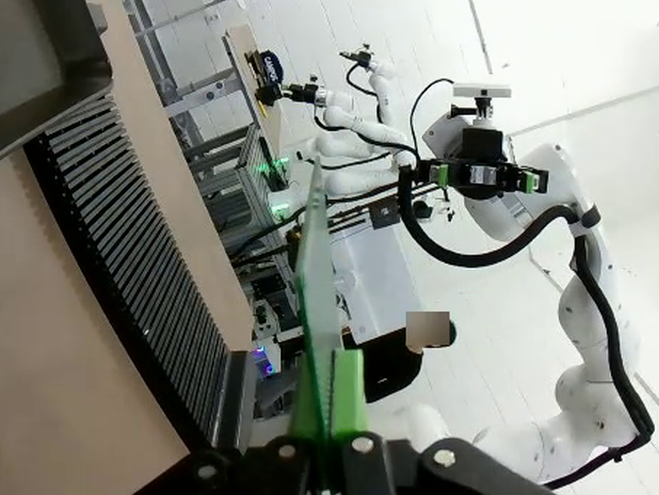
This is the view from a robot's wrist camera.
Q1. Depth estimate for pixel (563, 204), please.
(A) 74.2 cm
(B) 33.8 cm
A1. A

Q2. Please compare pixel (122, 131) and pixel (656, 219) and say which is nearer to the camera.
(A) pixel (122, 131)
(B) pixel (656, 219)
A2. A

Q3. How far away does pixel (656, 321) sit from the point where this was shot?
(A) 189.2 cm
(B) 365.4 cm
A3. B

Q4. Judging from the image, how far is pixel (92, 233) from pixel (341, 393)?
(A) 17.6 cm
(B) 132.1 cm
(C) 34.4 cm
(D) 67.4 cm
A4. C

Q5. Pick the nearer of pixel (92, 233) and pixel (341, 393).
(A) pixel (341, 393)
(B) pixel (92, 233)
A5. A

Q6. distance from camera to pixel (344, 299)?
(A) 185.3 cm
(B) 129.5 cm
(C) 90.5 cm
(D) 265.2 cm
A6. D

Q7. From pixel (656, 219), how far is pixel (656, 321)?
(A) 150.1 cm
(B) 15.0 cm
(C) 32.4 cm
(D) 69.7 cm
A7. A

